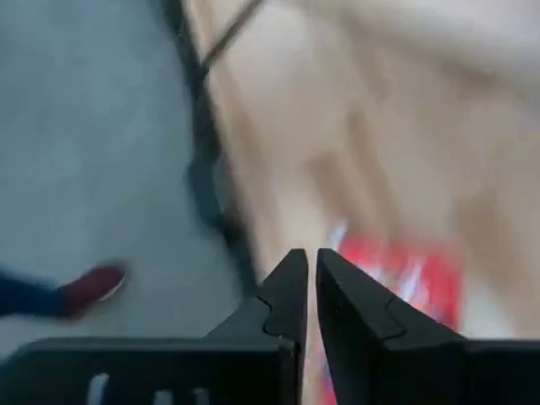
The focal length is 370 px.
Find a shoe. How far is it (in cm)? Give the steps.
Position in the image: (99, 283)
Endpoints: (67, 303), (124, 271)
Span in the image = √((124 − 67)² + (303 − 271)²) = 65 px
Physical span ≈ 17.9 cm
Depth = focal length × physical span / span in the image = 370 × 17.9 / 65 = 101.9 cm
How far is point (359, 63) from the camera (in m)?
0.305
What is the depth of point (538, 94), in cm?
27.6
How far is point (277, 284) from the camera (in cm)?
7.9
